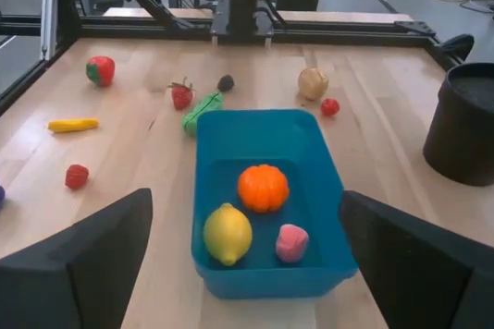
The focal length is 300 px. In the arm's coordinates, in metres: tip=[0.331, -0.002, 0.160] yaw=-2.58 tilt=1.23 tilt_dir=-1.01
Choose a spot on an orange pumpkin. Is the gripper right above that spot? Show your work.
Orange pumpkin: at (262, 188)
Where the gripper would land: below the picture
Error right in the picture ≈ 0.033 m
Error up in the picture ≈ 0.139 m
Picture right, in the arm's axes = (cos(yaw), sin(yaw)) = (cos(-2.58), sin(-2.58)) = (-0.846, -0.533)
Picture up, in the arm's axes = (-sin(yaw), cos(yaw)) = (0.533, -0.846)
Move = error right × picture right + error up × picture up = 0.033 × (-0.846, -0.533) + 0.139 × (0.533, -0.846) = (0.046, -0.135) m
Target = tip + move = (0.331, -0.002) + (0.046, -0.135) = (0.377, -0.137) m
Length of the move = √(0.046² + (-0.135)²) = 0.143 m
Lined up (within 0.02 m)? 0.143 ≥ 0.02, so no
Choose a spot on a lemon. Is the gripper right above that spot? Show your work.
Lemon: at (228, 226)
Where the gripper would land: below the picture
Error right in the picture ≈ -0.002 m
Error up in the picture ≈ 0.090 m
Picture right, in the arm's axes = (cos(yaw), sin(yaw)) = (cos(-2.58), sin(-2.58)) = (-0.846, -0.533)
Picture up, in the arm's axes = (-sin(yaw), cos(yaw)) = (0.533, -0.846)
Move = error right × picture right + error up × picture up = -0.002 × (-0.846, -0.533) + 0.090 × (0.533, -0.846) = (0.050, -0.075) m
Target = tip + move = (0.331, -0.002) + (0.050, -0.075) = (0.381, -0.077) m
Length of the move = √(0.050² + (-0.075)²) = 0.090 m
Lined up (within 0.02 m)? 0.090 ≥ 0.02, so no
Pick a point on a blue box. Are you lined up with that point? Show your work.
Blue box: at (272, 136)
Where the gripper would land: below the picture
Error right in the picture ≈ 0.054 m
Error up in the picture ≈ 0.219 m
Picture right, in the arm's axes = (cos(yaw), sin(yaw)) = (cos(-2.58), sin(-2.58)) = (-0.846, -0.533)
Picture up, in the arm's axes = (-sin(yaw), cos(yaw)) = (0.533, -0.846)
Move = error right × picture right + error up × picture up = 0.054 × (-0.846, -0.533) + 0.219 × (0.533, -0.846) = (0.071, -0.214) m
Target = tip + move = (0.331, -0.002) + (0.071, -0.214) = (0.402, -0.216) m
Length of the move = √(0.071² + (-0.214)²) = 0.225 m
Lined up (within 0.02 m)? 0.225 ≥ 0.02, so no
